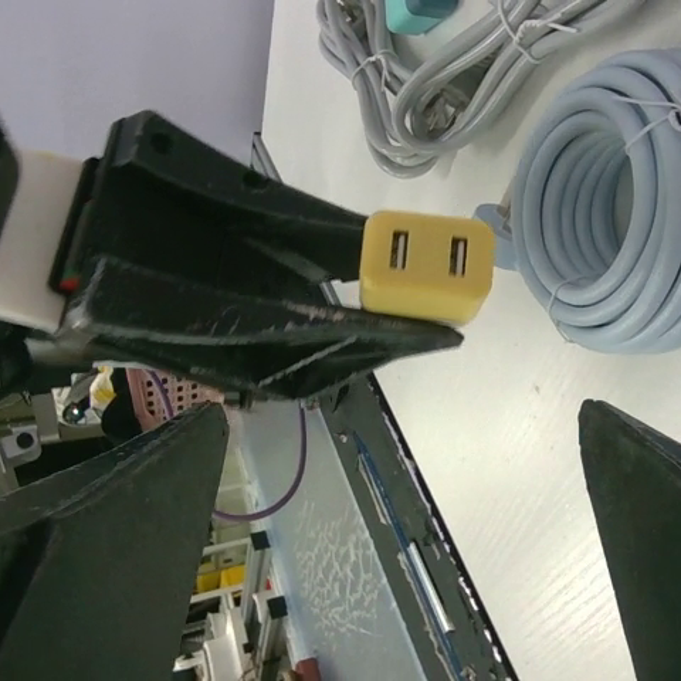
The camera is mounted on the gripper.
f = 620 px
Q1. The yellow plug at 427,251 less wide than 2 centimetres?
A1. No.

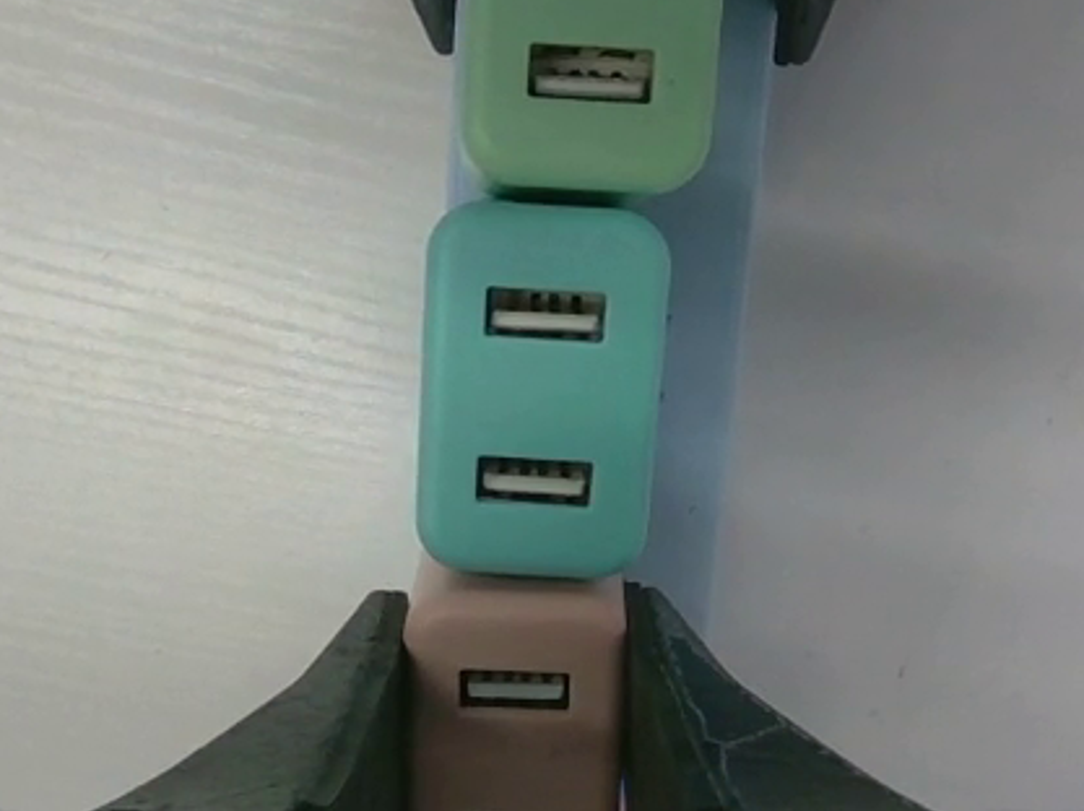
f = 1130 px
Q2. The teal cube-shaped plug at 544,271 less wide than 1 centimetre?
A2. No.

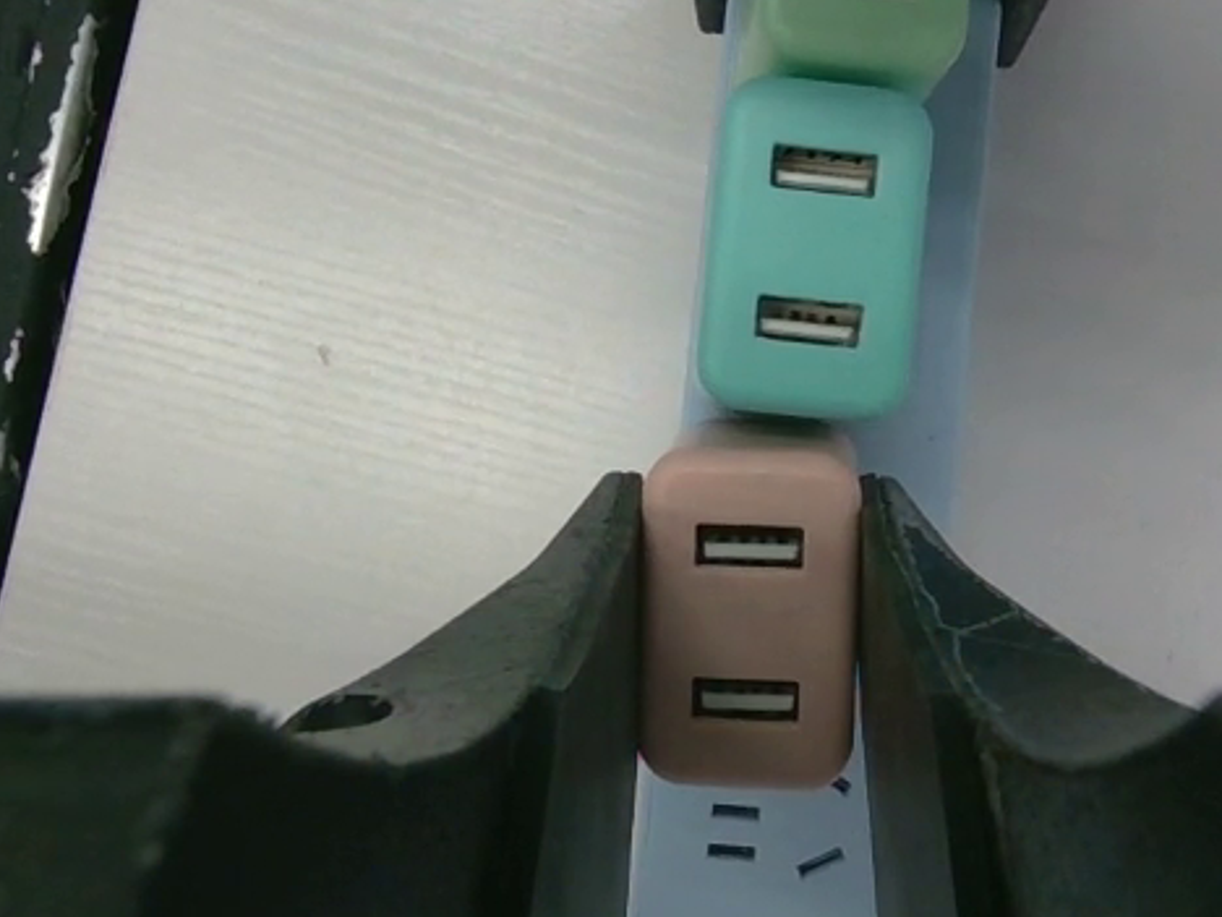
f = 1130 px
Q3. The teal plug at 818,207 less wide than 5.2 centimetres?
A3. Yes.

